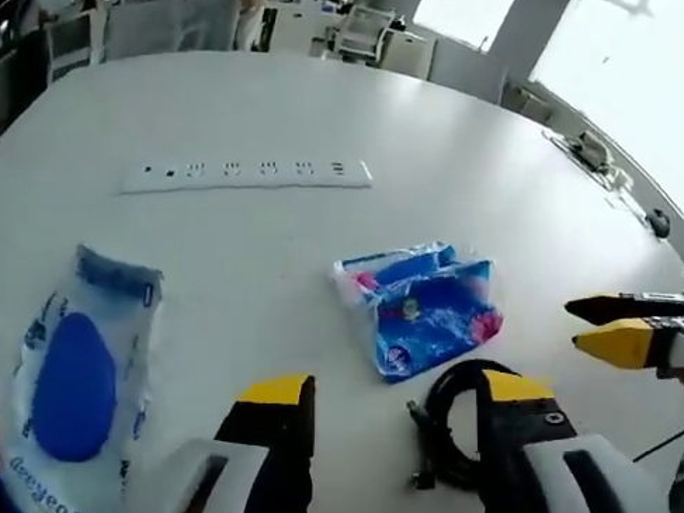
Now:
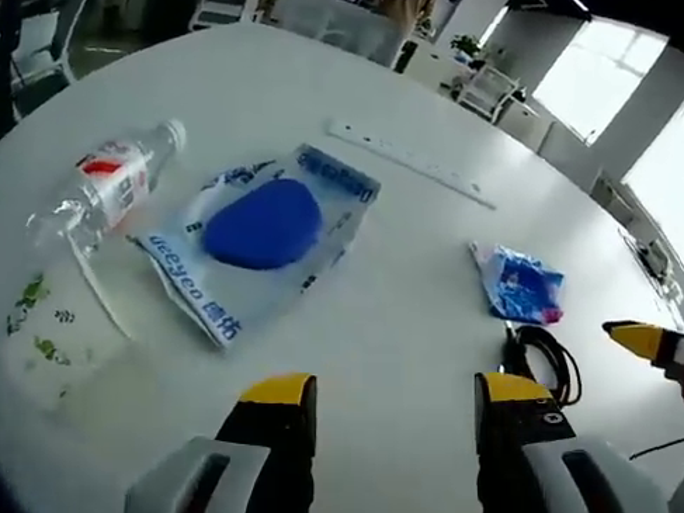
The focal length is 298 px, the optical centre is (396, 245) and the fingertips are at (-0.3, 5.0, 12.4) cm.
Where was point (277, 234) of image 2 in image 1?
[82, 404]
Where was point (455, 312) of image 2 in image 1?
[333, 393]
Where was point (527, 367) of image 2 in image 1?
[452, 442]
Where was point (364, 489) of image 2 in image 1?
out of view
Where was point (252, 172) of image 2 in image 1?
[42, 322]
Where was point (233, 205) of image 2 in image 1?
[40, 382]
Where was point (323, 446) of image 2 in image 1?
out of view
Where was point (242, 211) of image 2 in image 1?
[49, 385]
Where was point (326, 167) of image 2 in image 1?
[101, 274]
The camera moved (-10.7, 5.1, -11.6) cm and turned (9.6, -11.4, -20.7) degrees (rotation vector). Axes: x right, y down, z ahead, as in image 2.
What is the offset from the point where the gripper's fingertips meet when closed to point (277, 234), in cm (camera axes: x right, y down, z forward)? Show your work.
In image 1: (82, 404)
Lens distortion: too large to triangulate
Depth: about 21.7 cm
Right of the camera: about -9.2 cm
Down from the camera: about -0.9 cm
From the fingertips = (right, down, depth) - fingertips = (-9.2, -0.9, 21.7) - (-0.3, 5.0, 12.4) = (-8.9, -5.9, 9.3) cm
Between the fingers? no
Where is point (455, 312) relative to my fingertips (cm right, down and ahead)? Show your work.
In image 1: (333, 393)
Lens distortion: too large to triangulate
Depth: about 26.9 cm
Right of the camera: about 5.5 cm
Down from the camera: about 6.3 cm
From the fingertips = (right, down, depth) - fingertips = (5.5, 6.3, 26.9) - (-0.3, 5.0, 12.4) = (5.8, 1.3, 14.5) cm
Between the fingers? no
